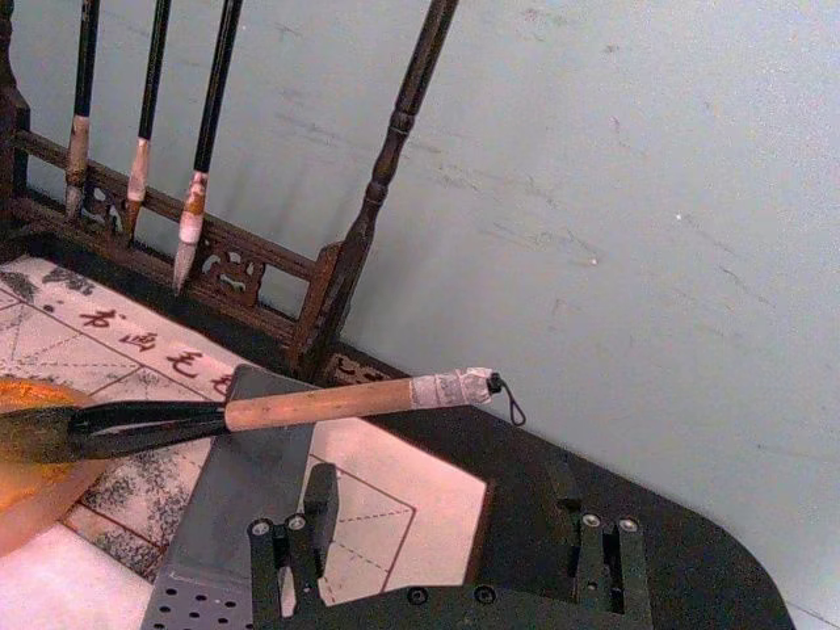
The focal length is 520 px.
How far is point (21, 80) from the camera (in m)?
0.466
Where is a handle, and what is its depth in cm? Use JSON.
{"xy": [456, 387], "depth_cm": 20.6}
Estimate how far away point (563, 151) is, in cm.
36.5
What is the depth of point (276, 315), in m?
0.339
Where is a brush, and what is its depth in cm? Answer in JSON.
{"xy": [193, 206], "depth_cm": 30.5}
